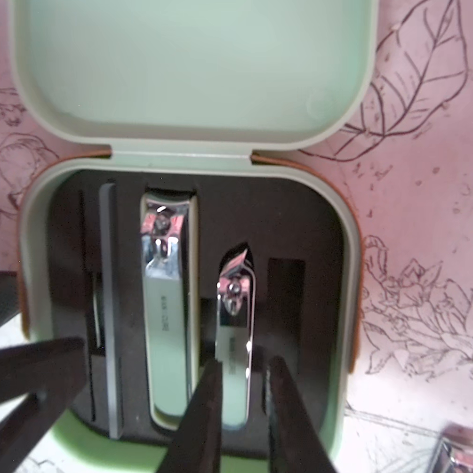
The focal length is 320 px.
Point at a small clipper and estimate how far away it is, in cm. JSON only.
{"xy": [237, 268], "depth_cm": 10.4}
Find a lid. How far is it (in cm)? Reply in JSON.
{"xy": [196, 31], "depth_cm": 10.0}
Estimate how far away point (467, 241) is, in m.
0.11
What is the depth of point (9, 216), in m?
0.12
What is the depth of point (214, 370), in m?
0.09
